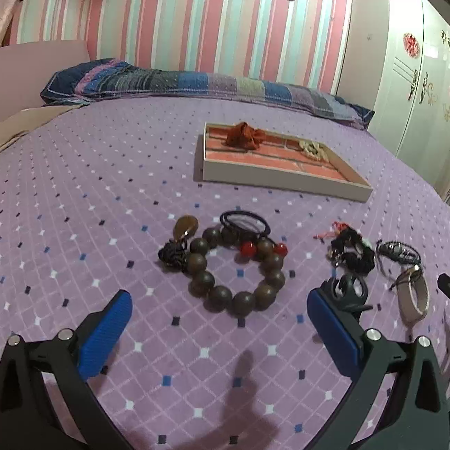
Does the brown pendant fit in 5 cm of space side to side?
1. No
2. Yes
2
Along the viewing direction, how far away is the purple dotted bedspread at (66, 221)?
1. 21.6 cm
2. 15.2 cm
1
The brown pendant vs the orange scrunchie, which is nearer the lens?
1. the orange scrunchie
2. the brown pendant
2
